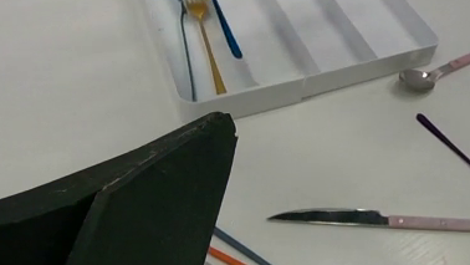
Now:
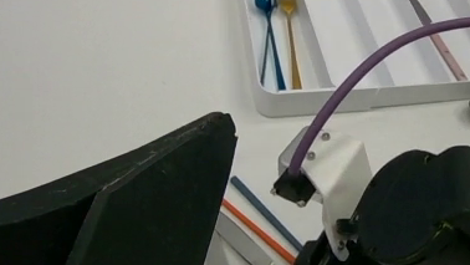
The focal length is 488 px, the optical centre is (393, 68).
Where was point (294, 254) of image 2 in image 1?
[245, 262]
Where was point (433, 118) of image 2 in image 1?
[366, 98]
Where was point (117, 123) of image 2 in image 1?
[27, 167]
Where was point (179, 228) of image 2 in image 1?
on the gripper
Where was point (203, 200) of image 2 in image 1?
on the gripper
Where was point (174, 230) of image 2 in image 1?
on the gripper
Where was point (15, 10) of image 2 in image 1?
out of view
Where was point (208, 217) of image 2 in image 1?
on the gripper
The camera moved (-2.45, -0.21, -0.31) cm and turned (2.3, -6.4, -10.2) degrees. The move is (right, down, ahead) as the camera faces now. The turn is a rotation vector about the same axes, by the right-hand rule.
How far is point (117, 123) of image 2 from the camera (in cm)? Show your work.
Same point in image 1: (27, 167)
Lens distortion: too large to triangulate
Depth by eye: about 48.2 cm
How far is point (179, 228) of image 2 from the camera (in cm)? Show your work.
Same point in image 1: it moves with the camera, so can't triangulate
Depth by eye: about 11.5 cm
